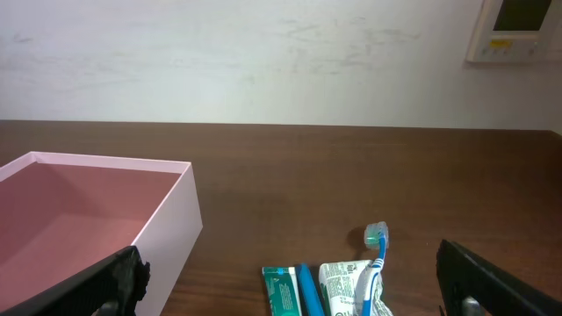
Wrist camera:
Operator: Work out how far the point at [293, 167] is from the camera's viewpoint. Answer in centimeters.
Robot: 47.6 cm
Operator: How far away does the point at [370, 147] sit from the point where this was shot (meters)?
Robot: 0.538 m
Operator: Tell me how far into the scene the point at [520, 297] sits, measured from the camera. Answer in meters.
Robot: 0.061 m
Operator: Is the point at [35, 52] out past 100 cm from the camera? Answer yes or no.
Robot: no
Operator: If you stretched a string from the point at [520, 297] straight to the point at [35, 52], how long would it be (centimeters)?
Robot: 79.3 cm
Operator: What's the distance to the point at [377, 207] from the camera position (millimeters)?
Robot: 384 mm
